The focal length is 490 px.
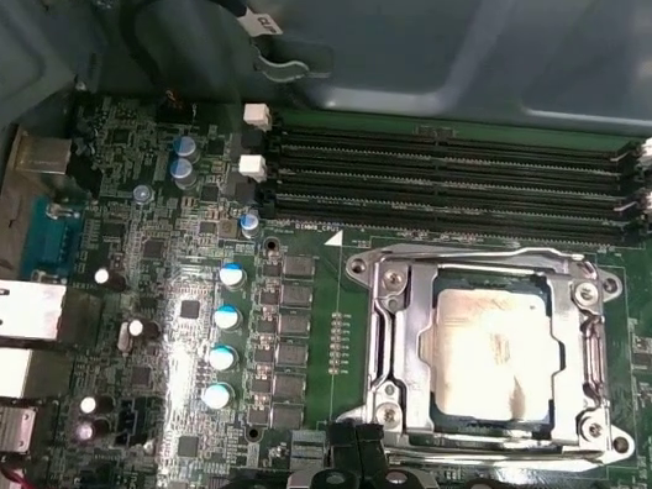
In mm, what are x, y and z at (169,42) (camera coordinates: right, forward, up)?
(-52, 163, 67)

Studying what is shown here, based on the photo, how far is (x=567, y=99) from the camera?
18.2 cm

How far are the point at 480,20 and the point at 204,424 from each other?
0.510 feet

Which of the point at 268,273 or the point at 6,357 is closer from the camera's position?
the point at 6,357

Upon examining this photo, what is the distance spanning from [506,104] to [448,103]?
2.1 cm

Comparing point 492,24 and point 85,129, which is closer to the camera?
point 492,24

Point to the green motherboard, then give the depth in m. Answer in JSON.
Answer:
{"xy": [153, 204], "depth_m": 0.182}

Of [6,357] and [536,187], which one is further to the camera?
[536,187]

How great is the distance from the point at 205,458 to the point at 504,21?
0.167 m

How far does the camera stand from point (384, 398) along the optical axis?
0.164m

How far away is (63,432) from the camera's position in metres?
0.159

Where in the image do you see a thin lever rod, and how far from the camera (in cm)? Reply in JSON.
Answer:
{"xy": [474, 253], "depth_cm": 17.9}

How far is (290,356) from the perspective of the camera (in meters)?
0.167

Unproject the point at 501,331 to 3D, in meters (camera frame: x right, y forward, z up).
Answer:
(0.060, 0.167, -0.030)

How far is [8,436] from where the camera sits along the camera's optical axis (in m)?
0.145

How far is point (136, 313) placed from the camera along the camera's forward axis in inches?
6.75

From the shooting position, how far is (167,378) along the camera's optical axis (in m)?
0.166

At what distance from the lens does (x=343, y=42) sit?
0.165m

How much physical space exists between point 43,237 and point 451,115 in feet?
0.516

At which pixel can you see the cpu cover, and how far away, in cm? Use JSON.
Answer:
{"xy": [405, 351], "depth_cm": 16.6}
